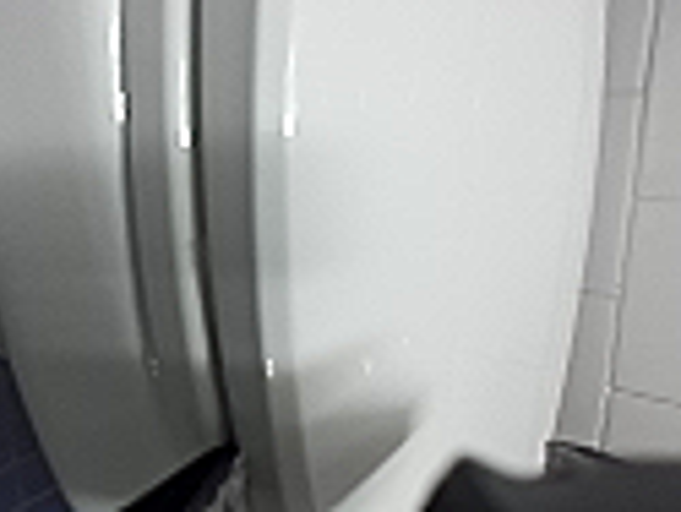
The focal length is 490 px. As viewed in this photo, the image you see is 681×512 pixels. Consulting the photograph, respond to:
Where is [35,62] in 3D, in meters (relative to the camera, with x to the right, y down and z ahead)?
(-0.071, -0.045, 0.109)

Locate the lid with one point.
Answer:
(433, 231)

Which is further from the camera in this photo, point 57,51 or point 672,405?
point 672,405

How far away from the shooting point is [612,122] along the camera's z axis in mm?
391

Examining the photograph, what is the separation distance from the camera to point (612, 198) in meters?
0.398

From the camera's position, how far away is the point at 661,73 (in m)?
0.370

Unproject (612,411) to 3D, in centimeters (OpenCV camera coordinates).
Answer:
(22.4, 12.9, 41.9)

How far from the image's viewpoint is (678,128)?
0.369 m

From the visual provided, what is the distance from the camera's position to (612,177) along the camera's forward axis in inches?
15.60

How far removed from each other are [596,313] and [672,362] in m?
0.061

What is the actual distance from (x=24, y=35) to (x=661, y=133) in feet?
1.332

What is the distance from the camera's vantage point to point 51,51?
0.353 feet

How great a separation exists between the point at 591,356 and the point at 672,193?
0.142m

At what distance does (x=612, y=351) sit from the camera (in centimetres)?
41.3

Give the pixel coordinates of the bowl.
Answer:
(40,247)

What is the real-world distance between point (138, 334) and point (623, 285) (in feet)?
1.285

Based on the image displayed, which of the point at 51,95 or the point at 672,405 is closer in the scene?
the point at 51,95

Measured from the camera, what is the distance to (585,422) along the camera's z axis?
0.433 metres

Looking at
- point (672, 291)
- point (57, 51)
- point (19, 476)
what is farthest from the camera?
point (19, 476)
